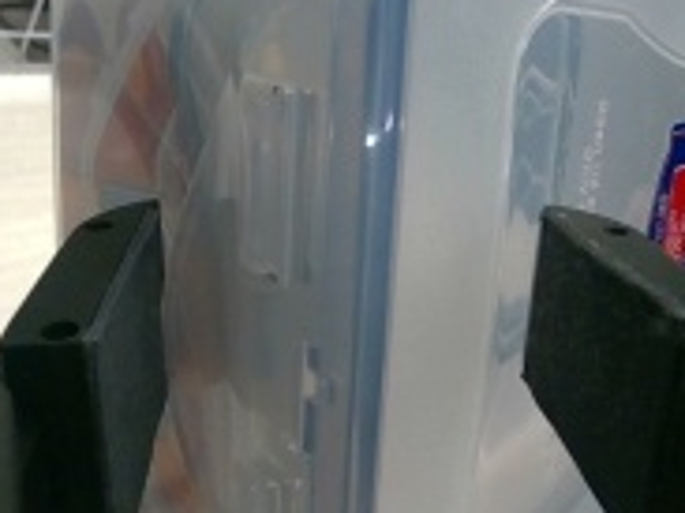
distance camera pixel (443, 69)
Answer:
Close to 10cm.
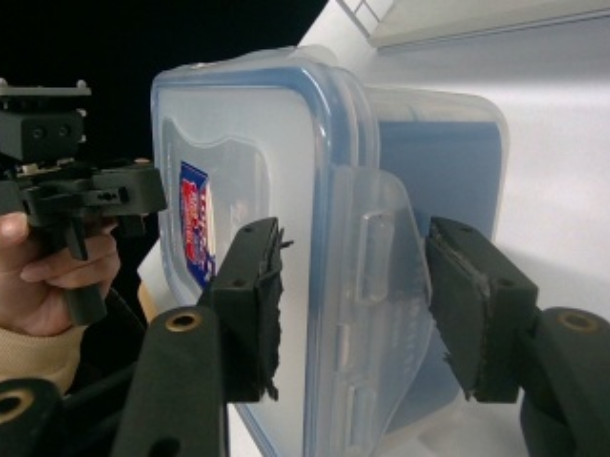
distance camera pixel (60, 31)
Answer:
Close to 95cm.
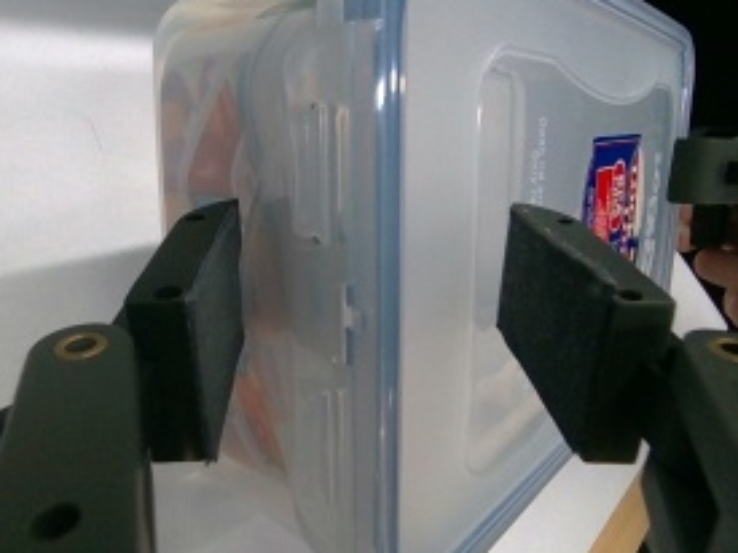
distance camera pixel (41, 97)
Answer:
Close to 18cm.
